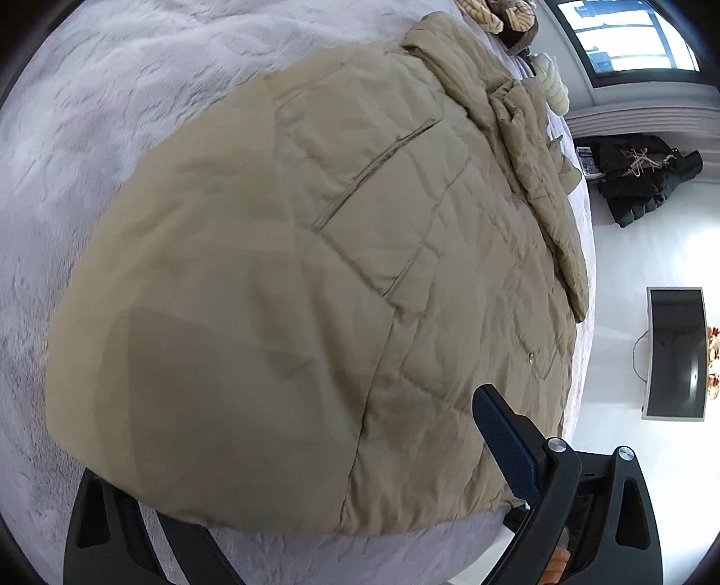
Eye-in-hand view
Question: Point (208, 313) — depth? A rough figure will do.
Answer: 3 inches

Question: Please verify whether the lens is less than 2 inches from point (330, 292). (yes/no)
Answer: no

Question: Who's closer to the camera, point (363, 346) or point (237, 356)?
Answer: point (237, 356)

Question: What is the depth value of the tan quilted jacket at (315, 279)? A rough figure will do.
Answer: 4 inches

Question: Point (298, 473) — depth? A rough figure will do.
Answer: 3 inches

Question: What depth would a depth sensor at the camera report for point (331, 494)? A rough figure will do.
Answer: 4 inches

